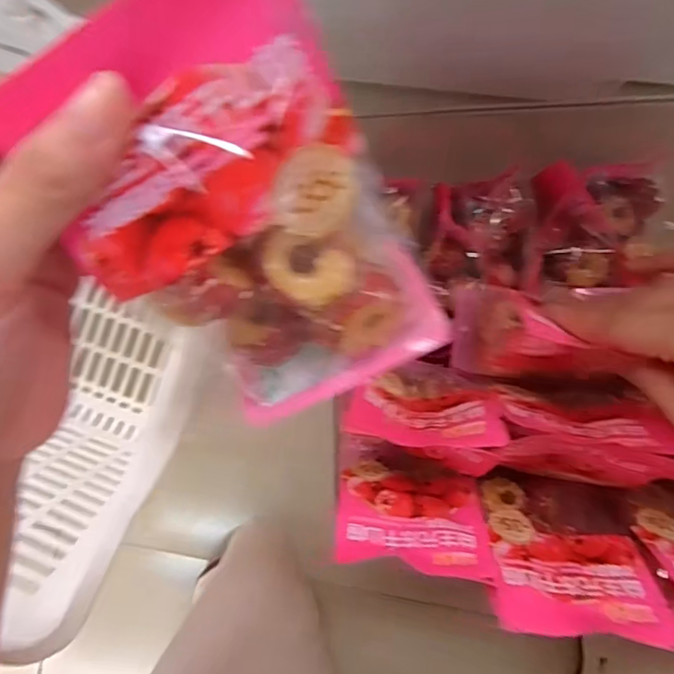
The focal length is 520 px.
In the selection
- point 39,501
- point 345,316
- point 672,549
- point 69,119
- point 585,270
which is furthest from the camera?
point 585,270

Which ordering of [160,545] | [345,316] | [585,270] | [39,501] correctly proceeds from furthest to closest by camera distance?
[160,545]
[585,270]
[39,501]
[345,316]

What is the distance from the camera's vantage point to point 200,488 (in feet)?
1.628

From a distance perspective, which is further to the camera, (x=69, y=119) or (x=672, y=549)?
(x=672, y=549)

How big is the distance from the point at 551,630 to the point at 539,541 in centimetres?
5.5

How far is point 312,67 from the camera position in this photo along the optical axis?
0.384 feet

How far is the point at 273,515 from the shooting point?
0.522 meters

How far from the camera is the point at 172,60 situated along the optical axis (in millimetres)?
109

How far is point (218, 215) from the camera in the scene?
5.08 inches

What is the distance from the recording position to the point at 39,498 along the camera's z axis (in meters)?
0.347

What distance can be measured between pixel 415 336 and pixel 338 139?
8.1 cm

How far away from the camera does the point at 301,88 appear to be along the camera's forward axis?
0.118 m

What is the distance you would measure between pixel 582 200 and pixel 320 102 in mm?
318

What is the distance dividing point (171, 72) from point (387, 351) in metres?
0.115

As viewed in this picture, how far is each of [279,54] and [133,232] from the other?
5.6cm

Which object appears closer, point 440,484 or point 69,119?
point 69,119

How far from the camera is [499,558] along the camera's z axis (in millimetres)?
294

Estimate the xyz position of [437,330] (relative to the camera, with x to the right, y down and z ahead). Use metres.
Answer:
(0.035, -0.003, 0.187)

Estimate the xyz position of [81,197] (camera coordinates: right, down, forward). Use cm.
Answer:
(-6.0, -3.3, 11.3)

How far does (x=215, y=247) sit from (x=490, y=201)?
0.980 ft

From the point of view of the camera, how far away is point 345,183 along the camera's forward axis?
137mm

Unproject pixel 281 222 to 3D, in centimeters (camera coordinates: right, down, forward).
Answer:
(-1.5, -3.1, 13.4)

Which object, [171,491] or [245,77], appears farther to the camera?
[171,491]
